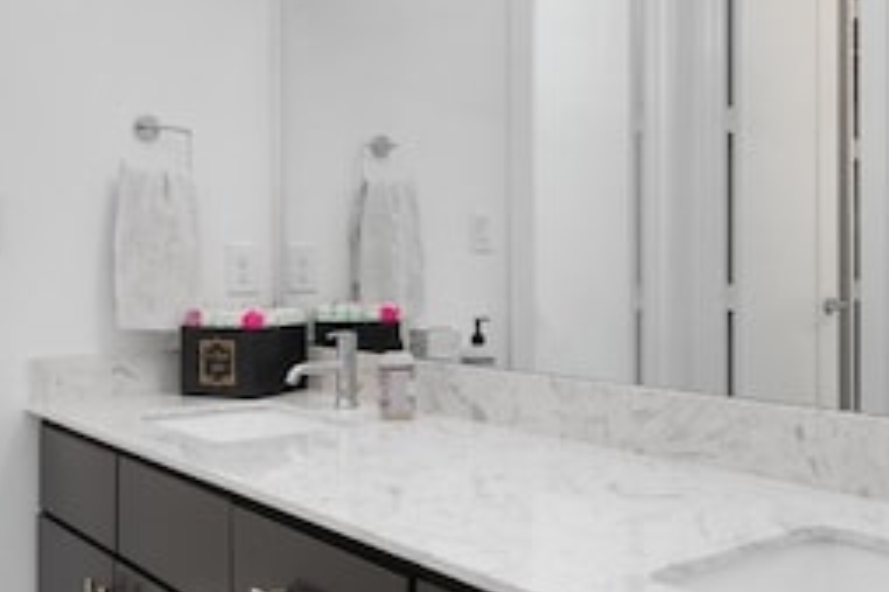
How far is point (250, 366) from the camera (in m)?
2.180
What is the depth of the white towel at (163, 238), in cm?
219.5
